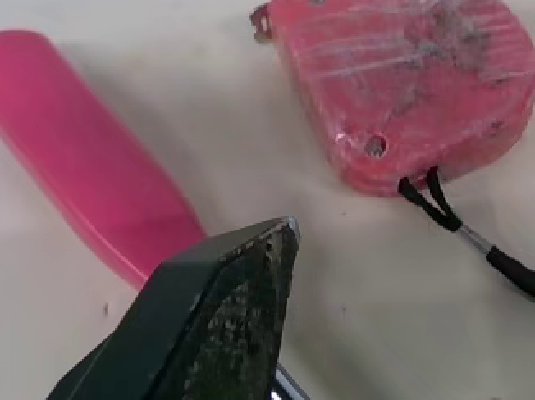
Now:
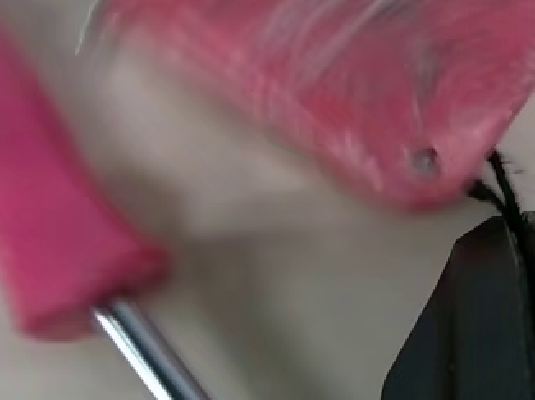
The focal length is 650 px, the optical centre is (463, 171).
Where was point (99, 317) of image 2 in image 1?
moved
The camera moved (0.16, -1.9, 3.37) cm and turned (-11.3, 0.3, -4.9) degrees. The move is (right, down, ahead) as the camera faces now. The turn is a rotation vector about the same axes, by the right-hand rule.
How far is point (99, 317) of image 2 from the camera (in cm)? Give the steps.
Match in image 1: it moved, so can't triangulate
Depth ≈ 8.2 cm
